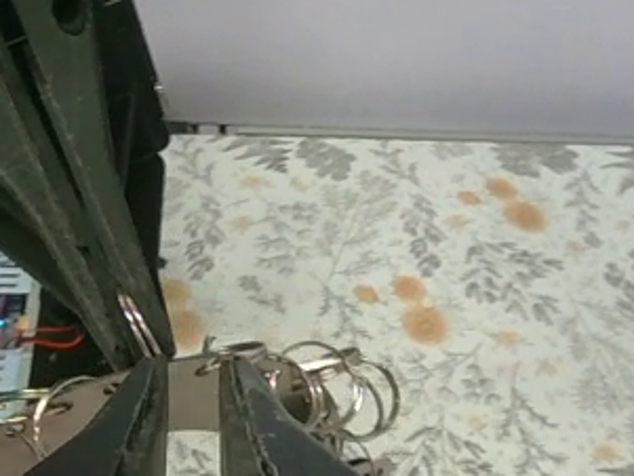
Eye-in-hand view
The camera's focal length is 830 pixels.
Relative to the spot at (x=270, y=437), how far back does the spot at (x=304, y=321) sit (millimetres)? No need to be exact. 583 millimetres.
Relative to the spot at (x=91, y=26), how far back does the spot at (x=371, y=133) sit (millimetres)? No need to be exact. 694 millimetres.
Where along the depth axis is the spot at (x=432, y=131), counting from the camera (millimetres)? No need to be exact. 913 millimetres.
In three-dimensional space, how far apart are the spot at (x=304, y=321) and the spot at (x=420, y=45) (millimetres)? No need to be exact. 353 millimetres.
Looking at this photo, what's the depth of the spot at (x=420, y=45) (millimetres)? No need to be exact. 884 millimetres.
